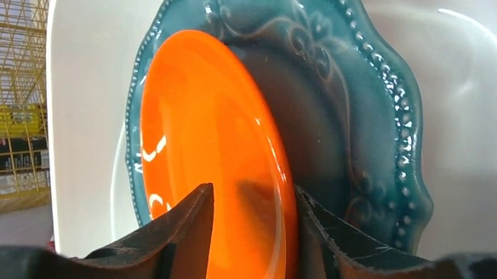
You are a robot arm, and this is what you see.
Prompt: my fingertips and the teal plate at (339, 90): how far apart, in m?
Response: 0.059 meters

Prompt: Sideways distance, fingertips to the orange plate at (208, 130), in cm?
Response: 2.1 centimeters to the left

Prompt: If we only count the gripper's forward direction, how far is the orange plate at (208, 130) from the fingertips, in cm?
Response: 3.8 centimeters

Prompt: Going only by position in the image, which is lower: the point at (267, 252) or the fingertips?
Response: the point at (267, 252)

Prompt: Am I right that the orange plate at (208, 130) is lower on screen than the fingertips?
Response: no

